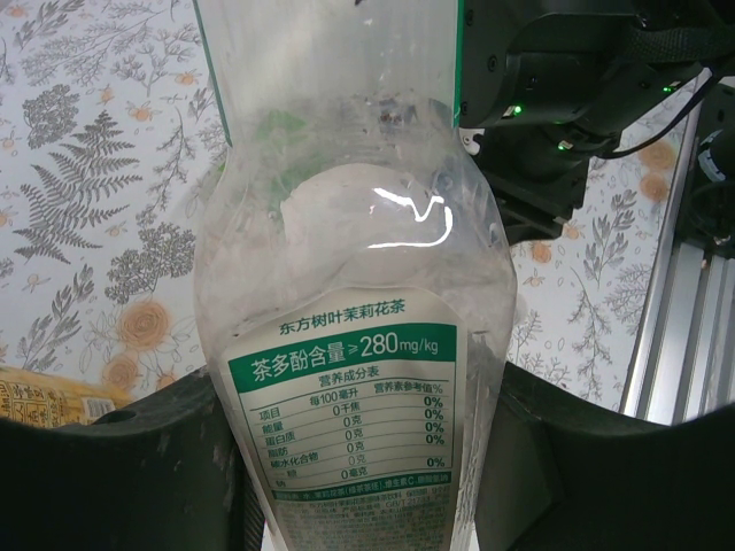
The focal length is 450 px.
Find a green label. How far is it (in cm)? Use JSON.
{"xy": [407, 341], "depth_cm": 7.6}
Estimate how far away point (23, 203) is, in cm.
39.6
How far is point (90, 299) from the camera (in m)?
0.37
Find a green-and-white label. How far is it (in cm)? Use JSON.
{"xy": [348, 385], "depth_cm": 7.8}
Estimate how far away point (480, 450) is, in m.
0.10
